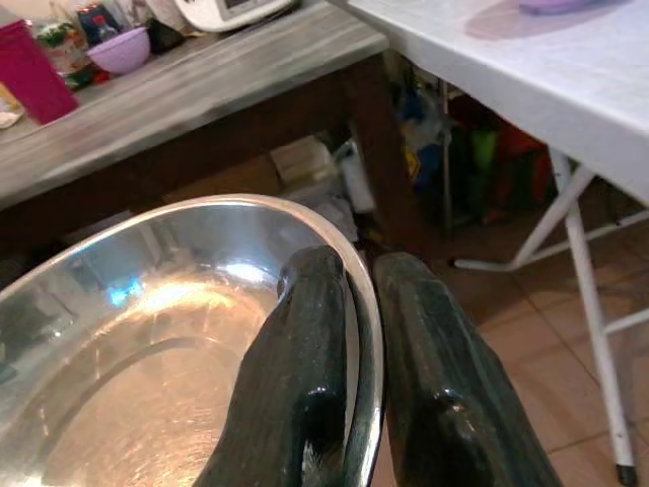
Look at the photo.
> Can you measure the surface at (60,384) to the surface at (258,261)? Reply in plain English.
The distance separating the surface at (60,384) and the surface at (258,261) is roughly 0.096 meters.
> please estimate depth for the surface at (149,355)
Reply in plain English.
The depth of the surface at (149,355) is 0.164 meters.
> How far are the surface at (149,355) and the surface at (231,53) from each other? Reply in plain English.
The estimated distance from the surface at (231,53) to the surface at (149,355) is 0.671 meters.
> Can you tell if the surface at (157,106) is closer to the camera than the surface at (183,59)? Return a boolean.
True
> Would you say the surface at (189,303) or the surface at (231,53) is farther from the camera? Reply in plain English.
In terms of distance to the camera, between the surface at (189,303) and the surface at (231,53) the larger belongs to the surface at (231,53).
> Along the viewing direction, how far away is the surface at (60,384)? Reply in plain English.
As far as I can tell, the surface at (60,384) is 0.167 meters from the camera.
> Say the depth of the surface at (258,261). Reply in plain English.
The surface at (258,261) is at a depth of 0.160 meters.
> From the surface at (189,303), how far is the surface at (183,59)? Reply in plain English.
The Euclidean distance from the surface at (189,303) to the surface at (183,59) measures 0.787 meters.
